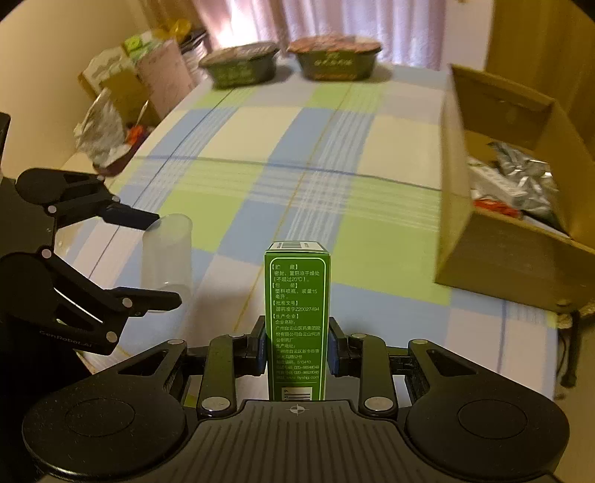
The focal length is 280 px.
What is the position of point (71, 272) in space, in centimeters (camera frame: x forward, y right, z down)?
(12.5, -13.5, 0.9)

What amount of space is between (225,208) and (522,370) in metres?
0.448

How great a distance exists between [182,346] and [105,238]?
0.450 meters

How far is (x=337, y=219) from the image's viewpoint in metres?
0.356

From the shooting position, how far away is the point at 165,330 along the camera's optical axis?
31.0 centimetres

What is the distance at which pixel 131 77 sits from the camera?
877 mm

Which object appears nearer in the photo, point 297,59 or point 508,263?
point 508,263

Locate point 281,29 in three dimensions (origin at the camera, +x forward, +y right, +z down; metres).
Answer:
(1.169, -0.095, -1.281)

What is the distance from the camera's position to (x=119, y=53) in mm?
1016

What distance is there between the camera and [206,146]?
486 millimetres

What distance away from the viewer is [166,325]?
1.028 feet

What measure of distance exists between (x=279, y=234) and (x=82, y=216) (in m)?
0.239

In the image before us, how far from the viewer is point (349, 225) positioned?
0.349m

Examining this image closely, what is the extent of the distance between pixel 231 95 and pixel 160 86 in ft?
2.686

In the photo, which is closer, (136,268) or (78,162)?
(136,268)

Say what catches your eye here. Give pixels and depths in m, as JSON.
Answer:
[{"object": "checked tablecloth", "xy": [260, 123], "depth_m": 0.496}]

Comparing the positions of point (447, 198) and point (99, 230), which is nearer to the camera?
point (447, 198)

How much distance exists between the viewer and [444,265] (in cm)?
25.7
